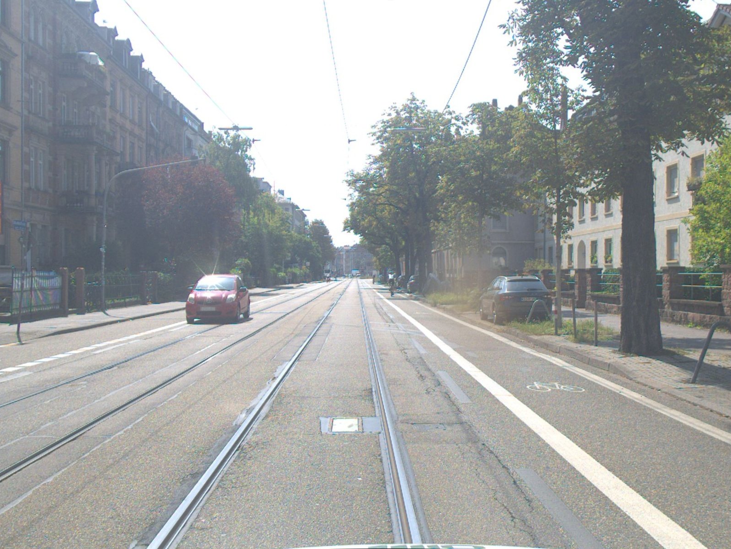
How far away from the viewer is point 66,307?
90.0 feet

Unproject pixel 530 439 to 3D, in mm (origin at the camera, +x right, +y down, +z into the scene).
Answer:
(1520, 1451, 6760)

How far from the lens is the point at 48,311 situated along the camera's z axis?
25857 millimetres

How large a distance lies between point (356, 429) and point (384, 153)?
4717 centimetres

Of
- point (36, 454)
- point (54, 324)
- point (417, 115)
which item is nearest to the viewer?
point (36, 454)

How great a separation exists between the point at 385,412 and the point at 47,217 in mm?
37039

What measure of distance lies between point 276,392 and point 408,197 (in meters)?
44.1

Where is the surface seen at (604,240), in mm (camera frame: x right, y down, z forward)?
(14751, -2008, 45075)

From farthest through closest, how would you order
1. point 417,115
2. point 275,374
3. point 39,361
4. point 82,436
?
1. point 417,115
2. point 39,361
3. point 275,374
4. point 82,436

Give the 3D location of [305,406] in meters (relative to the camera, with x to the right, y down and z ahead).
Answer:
(-0.69, 1.45, 8.52)

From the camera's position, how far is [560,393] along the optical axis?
9659mm

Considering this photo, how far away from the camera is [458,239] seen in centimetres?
3792

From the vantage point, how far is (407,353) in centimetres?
1439

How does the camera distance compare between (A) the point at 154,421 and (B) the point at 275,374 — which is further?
(B) the point at 275,374

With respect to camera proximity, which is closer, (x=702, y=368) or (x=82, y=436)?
(x=82, y=436)

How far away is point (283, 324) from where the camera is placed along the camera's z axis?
2344 cm

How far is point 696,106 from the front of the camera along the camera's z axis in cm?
1242

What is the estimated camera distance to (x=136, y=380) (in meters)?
10.8

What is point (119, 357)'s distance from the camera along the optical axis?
13.9 metres

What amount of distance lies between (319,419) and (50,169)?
37.6 meters

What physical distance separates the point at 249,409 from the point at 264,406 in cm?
46

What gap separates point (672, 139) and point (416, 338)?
7654 millimetres

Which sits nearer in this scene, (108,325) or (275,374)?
(275,374)
